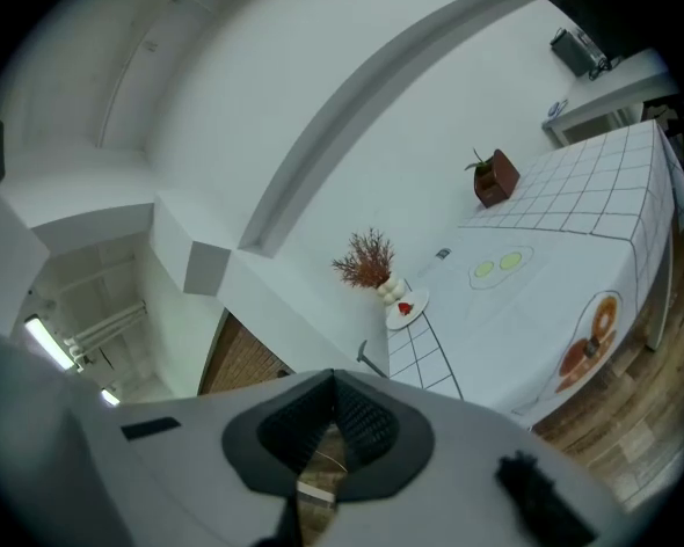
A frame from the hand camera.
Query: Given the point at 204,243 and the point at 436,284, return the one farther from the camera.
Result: point at 204,243
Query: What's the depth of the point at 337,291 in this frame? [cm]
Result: 92.0
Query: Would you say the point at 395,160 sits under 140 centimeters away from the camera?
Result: yes
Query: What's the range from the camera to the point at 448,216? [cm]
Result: 68.3
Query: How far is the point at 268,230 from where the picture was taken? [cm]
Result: 90.7
